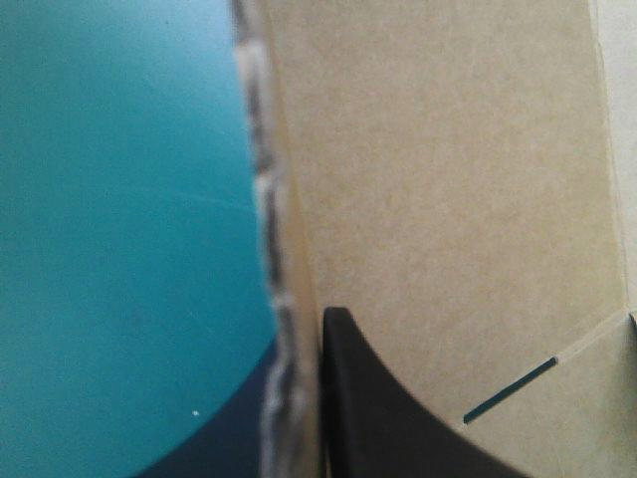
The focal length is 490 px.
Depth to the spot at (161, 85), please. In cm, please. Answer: 32.9
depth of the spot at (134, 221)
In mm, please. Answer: 341
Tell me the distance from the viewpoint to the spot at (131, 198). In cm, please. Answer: 34.0
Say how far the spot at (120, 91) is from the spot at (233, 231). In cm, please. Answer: 12.6
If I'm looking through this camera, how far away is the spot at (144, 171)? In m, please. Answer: 0.336
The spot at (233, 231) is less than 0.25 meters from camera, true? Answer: no
